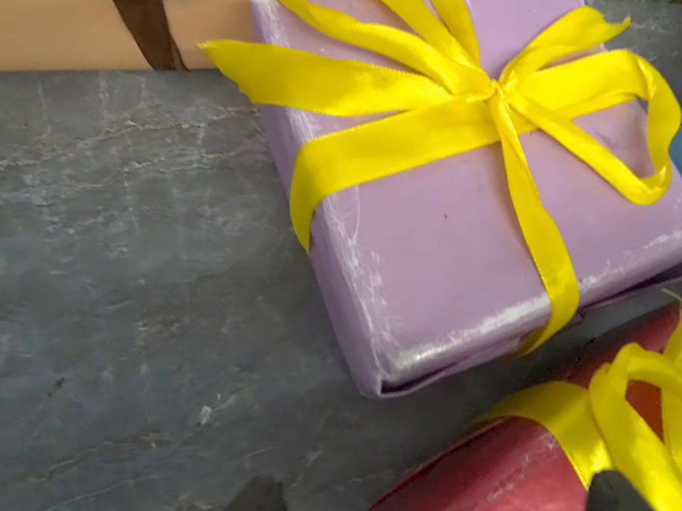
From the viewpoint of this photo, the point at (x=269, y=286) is 22.8 centimeters away.
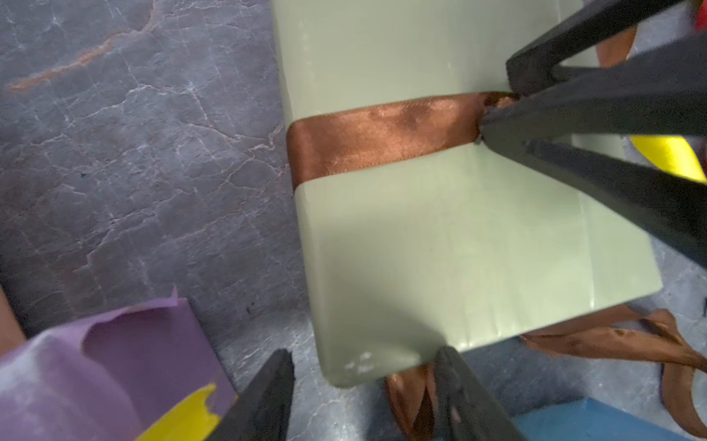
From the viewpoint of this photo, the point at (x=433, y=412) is 14.7 centimeters away.
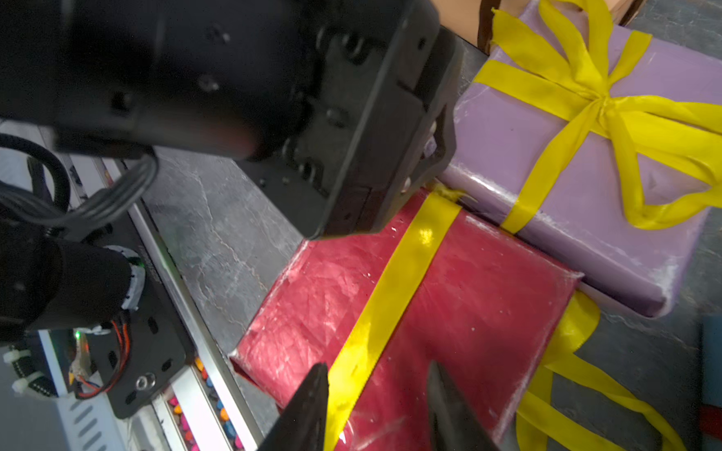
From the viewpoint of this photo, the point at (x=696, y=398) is 16.3 centimeters away.
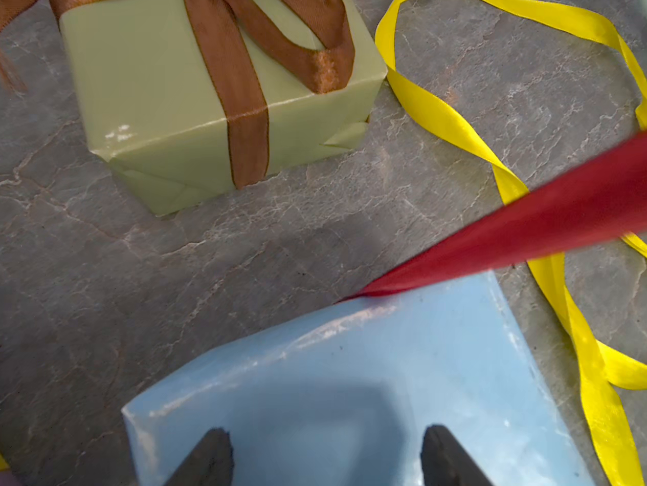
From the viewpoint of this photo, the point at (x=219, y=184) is 18.4 centimeters away.
